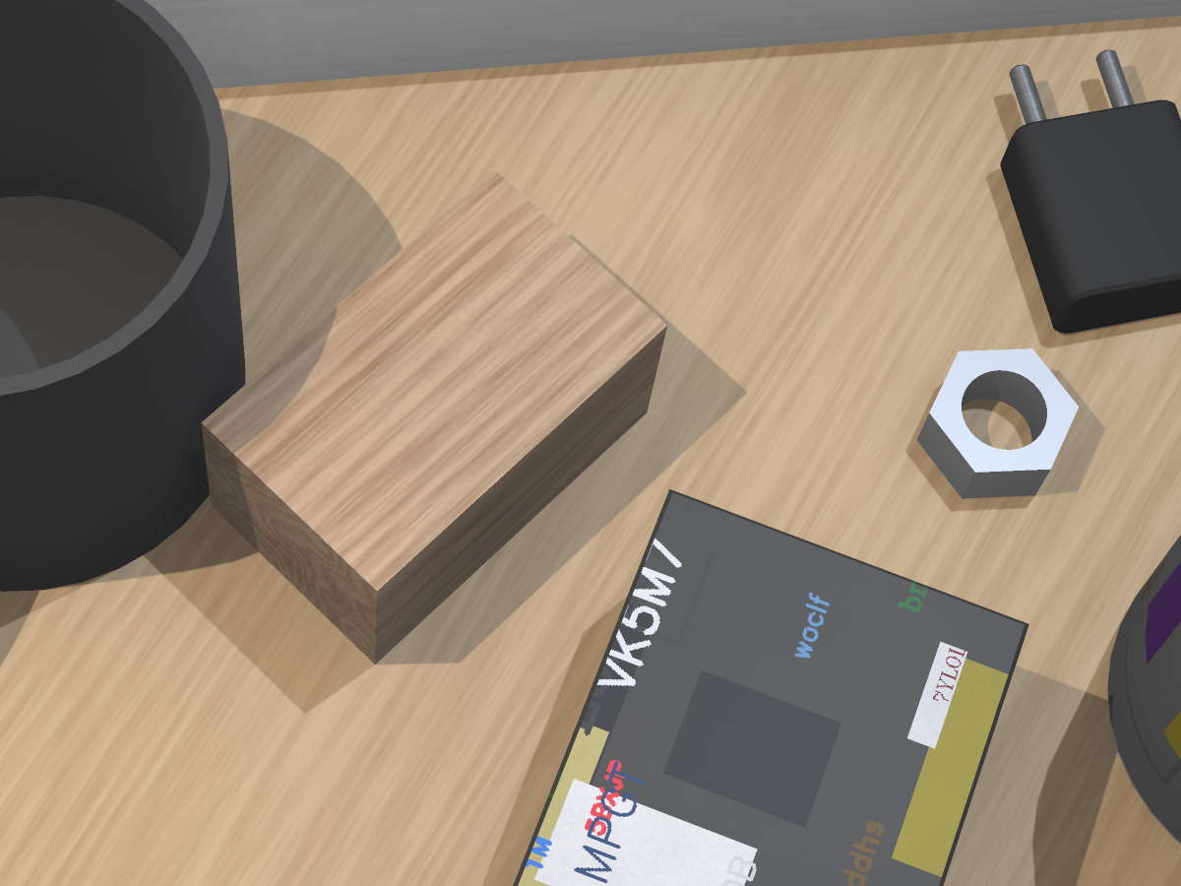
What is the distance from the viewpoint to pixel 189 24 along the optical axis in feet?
1.832

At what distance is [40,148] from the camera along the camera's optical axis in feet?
1.794

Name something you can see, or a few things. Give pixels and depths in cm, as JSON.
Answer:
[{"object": "nut", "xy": [1015, 389], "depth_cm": 56.1}]

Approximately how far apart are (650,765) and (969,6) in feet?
0.637

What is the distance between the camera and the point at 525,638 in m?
0.540

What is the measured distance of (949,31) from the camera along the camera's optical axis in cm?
60.0

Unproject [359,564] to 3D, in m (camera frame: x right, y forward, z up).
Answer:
(-0.041, 0.501, -0.021)

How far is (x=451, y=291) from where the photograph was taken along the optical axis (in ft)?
1.718

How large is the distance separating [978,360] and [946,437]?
0.018 m

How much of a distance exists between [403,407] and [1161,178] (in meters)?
0.164

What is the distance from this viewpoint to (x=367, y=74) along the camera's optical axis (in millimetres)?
585

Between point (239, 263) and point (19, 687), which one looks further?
point (239, 263)

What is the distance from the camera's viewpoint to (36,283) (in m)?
0.557

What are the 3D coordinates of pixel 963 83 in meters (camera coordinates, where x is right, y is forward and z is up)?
(0.078, 0.597, 0.075)

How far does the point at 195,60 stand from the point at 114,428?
0.210 ft

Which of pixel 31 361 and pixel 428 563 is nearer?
pixel 428 563

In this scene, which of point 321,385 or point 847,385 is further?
point 847,385

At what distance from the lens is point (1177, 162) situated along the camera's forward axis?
571mm
